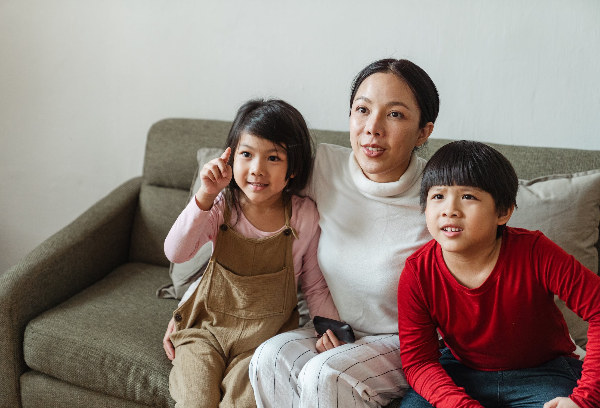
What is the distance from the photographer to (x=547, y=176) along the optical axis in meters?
1.36

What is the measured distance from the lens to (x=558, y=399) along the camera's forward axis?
3.05ft

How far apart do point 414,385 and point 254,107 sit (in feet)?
2.66

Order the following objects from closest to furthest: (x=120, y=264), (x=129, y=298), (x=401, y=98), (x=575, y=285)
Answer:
1. (x=575, y=285)
2. (x=401, y=98)
3. (x=129, y=298)
4. (x=120, y=264)

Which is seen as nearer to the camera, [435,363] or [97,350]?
[435,363]

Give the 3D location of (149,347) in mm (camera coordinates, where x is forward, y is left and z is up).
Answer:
(1377, 424, -406)

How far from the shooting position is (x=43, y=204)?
96.8 inches

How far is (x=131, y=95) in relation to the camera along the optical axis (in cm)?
222

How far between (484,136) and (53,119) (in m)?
1.95

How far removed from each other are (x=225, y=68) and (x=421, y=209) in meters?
1.18

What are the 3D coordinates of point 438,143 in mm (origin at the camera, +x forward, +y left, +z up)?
(1584, -449, 196)

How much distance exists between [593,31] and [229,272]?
1.34 meters

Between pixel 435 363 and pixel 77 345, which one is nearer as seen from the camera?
pixel 435 363

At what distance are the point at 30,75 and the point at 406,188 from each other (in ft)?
6.51

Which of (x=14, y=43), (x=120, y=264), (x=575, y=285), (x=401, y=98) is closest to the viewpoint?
(x=575, y=285)

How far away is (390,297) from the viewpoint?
1251mm

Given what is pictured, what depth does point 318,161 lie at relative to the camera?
140 centimetres

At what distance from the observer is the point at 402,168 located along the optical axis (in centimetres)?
126

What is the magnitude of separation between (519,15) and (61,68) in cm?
196

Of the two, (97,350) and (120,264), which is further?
(120,264)

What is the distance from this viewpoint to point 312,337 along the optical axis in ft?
4.22

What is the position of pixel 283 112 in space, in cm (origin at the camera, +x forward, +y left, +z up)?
(131, 4, 25)

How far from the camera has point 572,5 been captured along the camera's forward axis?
1.53 metres
